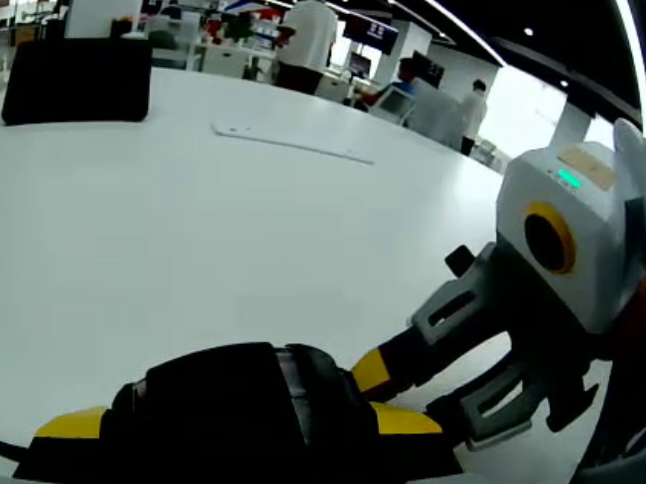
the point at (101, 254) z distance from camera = 17.9 centimeters.
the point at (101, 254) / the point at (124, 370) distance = 9.1 centimeters.
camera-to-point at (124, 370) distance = 13.0 centimeters.
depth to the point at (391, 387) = 15.3 centimeters.
